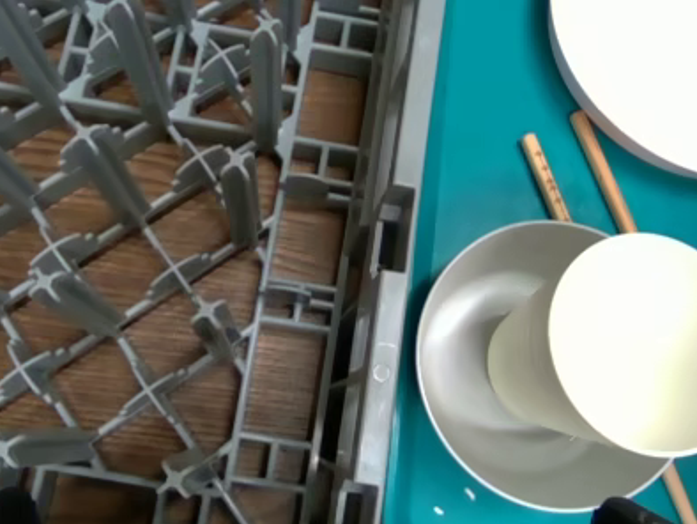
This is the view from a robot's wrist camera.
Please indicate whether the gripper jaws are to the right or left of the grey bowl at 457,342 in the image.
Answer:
left
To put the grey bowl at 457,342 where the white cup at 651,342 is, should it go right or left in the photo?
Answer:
right
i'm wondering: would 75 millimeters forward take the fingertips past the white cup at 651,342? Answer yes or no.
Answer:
no
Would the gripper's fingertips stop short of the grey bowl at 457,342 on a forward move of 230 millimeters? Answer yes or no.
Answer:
no
